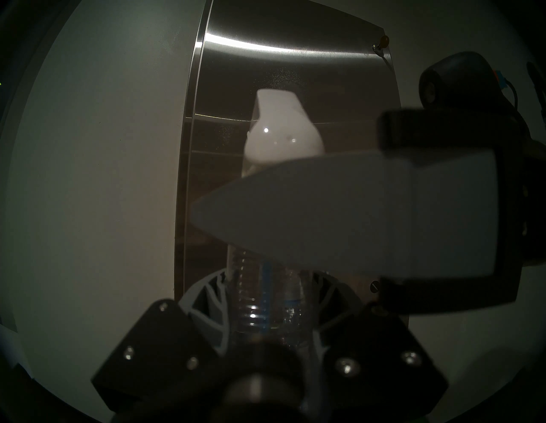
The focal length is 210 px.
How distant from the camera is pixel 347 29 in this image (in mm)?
285

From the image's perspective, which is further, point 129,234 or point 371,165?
point 129,234

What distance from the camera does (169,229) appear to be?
22.0cm

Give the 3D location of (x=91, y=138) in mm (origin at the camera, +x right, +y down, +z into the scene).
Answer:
(-216, -88, 211)

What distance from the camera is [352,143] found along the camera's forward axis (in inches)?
10.57

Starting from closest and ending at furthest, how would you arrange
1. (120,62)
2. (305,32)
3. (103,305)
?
(103,305), (120,62), (305,32)

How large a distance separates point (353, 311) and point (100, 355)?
0.954 feet

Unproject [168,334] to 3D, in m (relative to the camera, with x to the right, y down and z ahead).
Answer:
(-0.036, 0.042, 0.065)

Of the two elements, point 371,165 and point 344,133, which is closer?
point 371,165

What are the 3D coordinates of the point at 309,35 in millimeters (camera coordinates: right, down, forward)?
(54, -258, 266)

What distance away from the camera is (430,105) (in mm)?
94

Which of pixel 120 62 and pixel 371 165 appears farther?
pixel 120 62

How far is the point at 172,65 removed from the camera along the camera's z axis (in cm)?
23.9

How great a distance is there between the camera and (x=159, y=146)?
0.227 meters

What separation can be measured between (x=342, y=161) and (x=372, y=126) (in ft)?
0.964

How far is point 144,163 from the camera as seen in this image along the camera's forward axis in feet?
0.729

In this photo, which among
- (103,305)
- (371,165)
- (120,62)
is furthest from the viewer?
(120,62)

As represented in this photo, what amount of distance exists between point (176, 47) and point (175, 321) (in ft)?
1.084

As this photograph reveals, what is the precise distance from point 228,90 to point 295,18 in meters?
0.170

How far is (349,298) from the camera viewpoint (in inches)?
3.25

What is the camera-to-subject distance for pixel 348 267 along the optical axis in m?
0.042

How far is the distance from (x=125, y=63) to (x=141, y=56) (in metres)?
0.024

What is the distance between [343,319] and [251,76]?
0.891 feet
